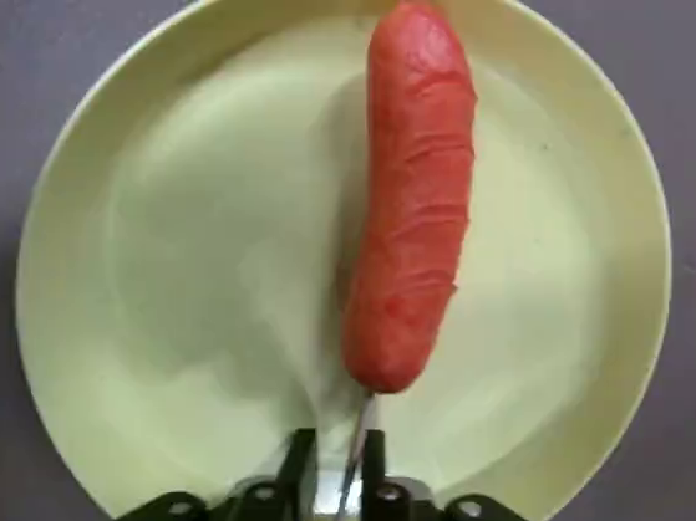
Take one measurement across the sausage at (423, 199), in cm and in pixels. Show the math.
Real size ≈ 2.4 cm
Edge pixels: (369, 195), (467, 204)
Size in pixels = sqrt((467 - 369)^2 + (204 - 195)^2) = 98 px
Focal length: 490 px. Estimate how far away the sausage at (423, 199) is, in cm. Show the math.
Distance = focal length * real size / size in pixels = 490 * 2.4 / 98 = 12.0 cm
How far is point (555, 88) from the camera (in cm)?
13.4
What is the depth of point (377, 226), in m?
0.118
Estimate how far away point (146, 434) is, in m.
0.147
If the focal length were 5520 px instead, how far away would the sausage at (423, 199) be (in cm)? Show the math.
Distance = focal length * real size / size in pixels = 5520 * 2.4 / 98 = 135.2 cm
